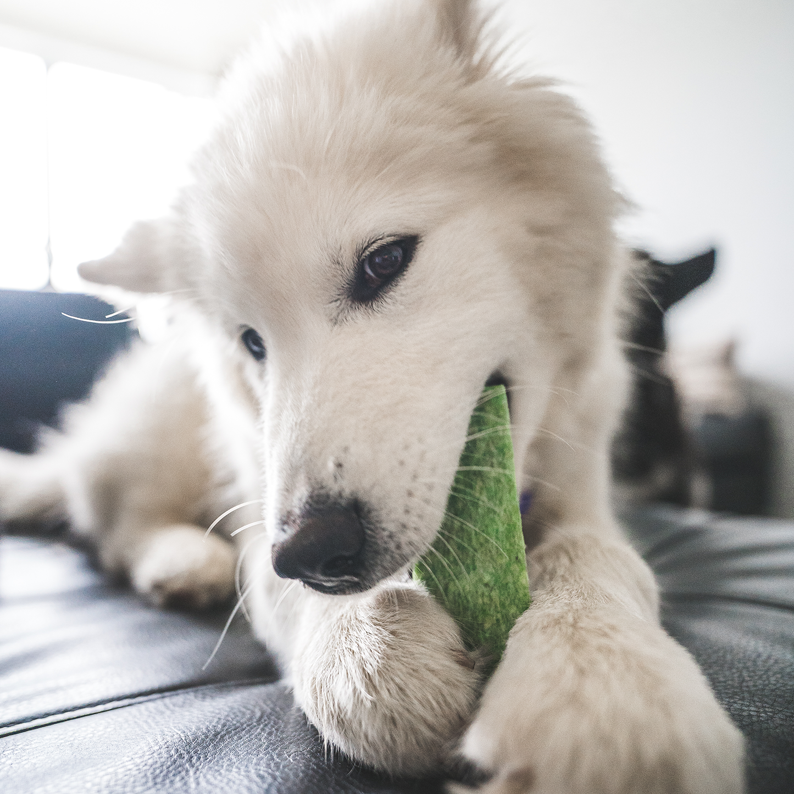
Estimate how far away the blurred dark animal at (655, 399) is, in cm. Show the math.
Endpoints: (673, 262), (651, 501)
Physical size ≈ 21.3 cm
Apparent size = √((673 - 651)² + (501 - 262)²) = 240 px
Focal length ≈ 820 px
Depth = focal length × physical size / apparent size = 820 × 21.3 / 240 = 72.8 cm
